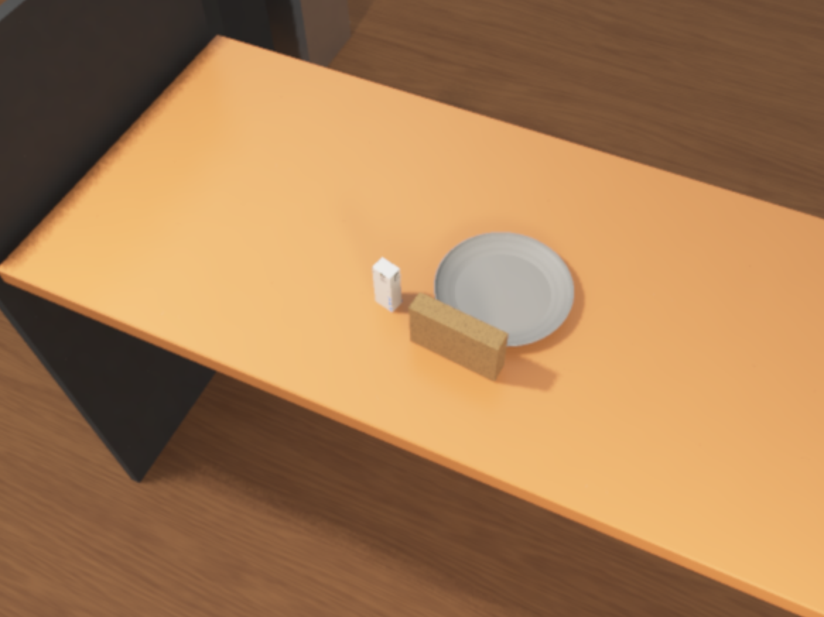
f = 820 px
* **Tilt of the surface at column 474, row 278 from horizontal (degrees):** 0 deg
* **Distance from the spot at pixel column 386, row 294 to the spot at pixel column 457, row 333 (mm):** 119 mm
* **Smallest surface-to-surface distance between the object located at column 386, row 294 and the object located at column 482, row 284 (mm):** 40 mm
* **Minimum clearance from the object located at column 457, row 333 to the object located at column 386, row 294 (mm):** 40 mm
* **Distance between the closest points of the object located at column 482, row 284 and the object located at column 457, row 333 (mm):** 6 mm
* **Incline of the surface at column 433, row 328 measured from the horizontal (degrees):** 89 deg
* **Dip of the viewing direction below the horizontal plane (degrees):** 56 deg
